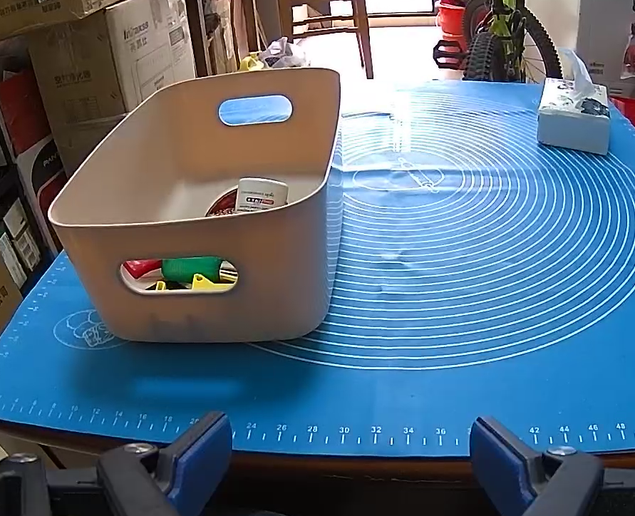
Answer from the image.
The straight-line distance between the blue mat @ (496,288) and the point at (537,95) is 0.48 metres.
The beige bin @ (211,231) and the white tube @ (262,193) sit about 0.08 metres from each other.
In this photo, of the point at (537,95) and the point at (79,107), the more distant one is the point at (79,107).
The real-world distance between the point at (269,289) and the point at (79,107) is approximately 1.03 metres.
